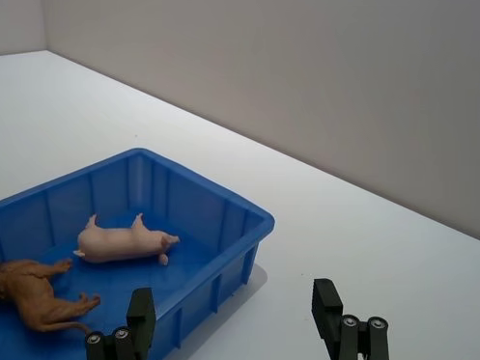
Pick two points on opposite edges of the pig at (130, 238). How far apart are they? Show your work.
Physical span ~ 9.5 cm
Edge pixels: (79, 237), (179, 240)
Apparent span = sqrt((179 - 79)**2 + (240 - 237)**2) = 100 px
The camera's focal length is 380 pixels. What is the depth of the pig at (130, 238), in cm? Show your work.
Depth = focal length * physical span / apparent span = 380 * 9.5 / 100 = 36.1 cm
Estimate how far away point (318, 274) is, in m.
0.393
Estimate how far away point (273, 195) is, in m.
0.505
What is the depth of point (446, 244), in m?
0.463
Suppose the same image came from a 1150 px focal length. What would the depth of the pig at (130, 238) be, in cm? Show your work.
Depth = focal length * physical span / apparent span = 1150 * 9.5 / 100 = 109.2 cm
